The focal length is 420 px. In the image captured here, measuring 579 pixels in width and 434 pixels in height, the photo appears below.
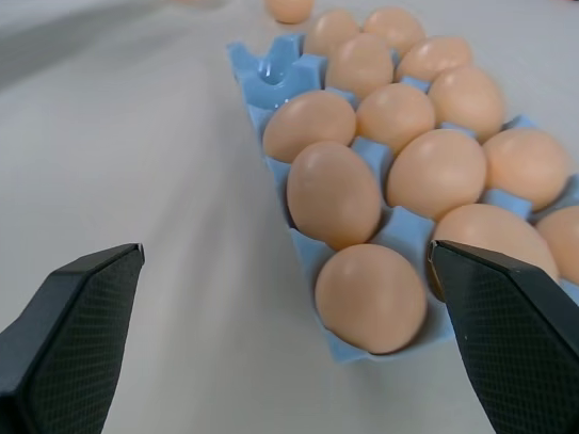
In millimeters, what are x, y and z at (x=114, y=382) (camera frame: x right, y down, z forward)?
(-35, 33, 81)

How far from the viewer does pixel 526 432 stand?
68 mm

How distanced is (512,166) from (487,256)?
0.410 feet

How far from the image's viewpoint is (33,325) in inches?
2.39

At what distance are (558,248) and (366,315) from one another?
0.088m

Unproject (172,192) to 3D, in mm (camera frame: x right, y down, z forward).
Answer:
(-67, -14, 236)

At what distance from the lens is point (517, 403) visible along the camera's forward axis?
71mm

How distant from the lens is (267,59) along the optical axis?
0.294 metres

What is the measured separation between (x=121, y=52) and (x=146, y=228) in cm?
20.2

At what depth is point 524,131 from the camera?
20.1 centimetres

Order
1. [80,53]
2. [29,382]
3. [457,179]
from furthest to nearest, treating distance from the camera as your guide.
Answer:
1. [80,53]
2. [457,179]
3. [29,382]

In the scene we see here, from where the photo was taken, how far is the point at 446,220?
0.175 metres

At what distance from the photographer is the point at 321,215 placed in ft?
0.575

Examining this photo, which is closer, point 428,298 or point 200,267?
point 428,298

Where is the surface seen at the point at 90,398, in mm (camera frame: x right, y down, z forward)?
(-34, 31, 69)

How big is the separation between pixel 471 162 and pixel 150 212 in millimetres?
160

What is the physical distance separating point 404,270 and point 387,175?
6.4 centimetres

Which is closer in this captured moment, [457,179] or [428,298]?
[428,298]

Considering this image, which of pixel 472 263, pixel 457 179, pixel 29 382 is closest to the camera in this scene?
pixel 29 382

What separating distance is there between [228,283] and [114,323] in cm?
11.5

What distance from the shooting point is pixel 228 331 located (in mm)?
180

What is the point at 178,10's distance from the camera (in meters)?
0.399

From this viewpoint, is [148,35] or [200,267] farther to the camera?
[148,35]
